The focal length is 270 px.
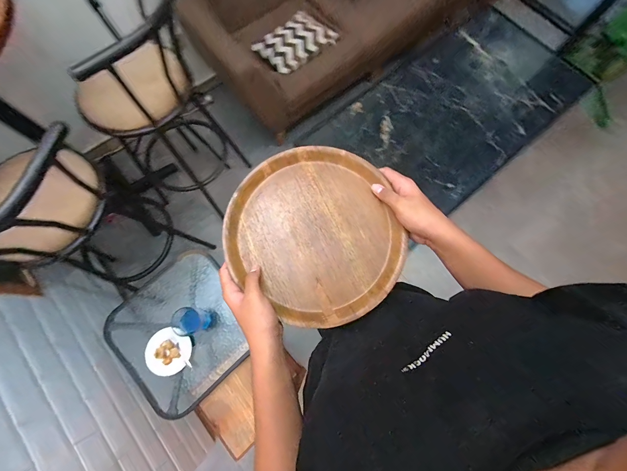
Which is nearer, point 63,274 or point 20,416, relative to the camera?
point 20,416

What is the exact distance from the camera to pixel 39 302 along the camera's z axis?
0.91 metres

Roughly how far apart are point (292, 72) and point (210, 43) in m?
0.39

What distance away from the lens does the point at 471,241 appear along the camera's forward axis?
402 millimetres

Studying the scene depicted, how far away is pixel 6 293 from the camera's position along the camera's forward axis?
82.5 cm

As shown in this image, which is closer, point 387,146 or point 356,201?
point 356,201

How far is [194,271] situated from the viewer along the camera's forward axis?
1025 mm

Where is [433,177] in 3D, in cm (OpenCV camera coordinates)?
(49.0, -23.8, 111.1)

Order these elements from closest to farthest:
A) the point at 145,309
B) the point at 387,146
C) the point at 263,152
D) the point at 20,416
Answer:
the point at 20,416
the point at 145,309
the point at 387,146
the point at 263,152

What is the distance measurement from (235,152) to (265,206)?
1176mm

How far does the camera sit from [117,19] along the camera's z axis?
998 mm

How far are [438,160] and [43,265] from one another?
157.9cm

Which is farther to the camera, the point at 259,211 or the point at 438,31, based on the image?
the point at 438,31

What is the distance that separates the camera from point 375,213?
0.46 metres

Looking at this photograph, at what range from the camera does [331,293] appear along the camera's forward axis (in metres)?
0.44

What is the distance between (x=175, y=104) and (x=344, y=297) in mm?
879

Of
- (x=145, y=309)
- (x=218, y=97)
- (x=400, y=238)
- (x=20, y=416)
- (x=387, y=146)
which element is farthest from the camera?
(x=218, y=97)

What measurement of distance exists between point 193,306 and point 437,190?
1.04 meters

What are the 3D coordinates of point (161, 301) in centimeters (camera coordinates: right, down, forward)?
(-56.0, 24.3, 100.7)

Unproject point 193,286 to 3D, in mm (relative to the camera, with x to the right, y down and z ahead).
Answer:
(-440, 186, 1000)

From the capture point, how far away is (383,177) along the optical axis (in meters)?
0.46

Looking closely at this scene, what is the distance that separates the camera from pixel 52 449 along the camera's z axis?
0.67 m

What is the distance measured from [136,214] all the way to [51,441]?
1002 mm
